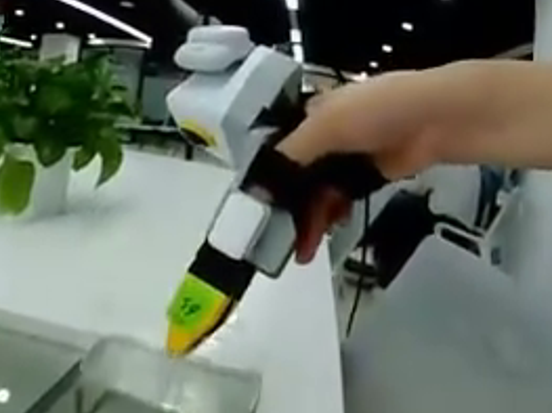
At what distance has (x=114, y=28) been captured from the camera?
5251mm

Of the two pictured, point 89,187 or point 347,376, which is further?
point 89,187

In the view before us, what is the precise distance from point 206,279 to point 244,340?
0.752ft

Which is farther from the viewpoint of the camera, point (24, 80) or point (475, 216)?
point (475, 216)

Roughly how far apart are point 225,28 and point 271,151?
3.59 inches

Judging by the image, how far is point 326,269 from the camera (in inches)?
29.64

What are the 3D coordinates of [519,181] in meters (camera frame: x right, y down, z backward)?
(1.550, -0.212, -2.487)

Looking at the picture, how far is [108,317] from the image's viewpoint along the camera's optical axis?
0.403 meters

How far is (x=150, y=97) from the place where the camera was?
16.531ft

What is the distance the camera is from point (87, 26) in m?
5.154

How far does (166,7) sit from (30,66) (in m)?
1.739

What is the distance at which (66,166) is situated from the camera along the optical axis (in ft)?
2.333

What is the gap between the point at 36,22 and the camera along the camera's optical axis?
489.9 cm

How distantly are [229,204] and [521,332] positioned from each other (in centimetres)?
22.5

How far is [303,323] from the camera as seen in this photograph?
1.670 feet

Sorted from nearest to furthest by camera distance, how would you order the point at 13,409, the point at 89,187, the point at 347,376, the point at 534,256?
1. the point at 13,409
2. the point at 347,376
3. the point at 89,187
4. the point at 534,256

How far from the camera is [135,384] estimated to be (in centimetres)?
29.0

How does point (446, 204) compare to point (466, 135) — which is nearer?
point (466, 135)

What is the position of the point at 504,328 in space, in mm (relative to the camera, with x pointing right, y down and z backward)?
(176, 79, -291)

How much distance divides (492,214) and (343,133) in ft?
8.842

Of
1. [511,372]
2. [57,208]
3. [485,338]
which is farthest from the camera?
[57,208]

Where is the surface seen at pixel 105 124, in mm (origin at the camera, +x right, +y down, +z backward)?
(-266, -138, -669)

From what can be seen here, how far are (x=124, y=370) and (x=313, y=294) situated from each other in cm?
36.4
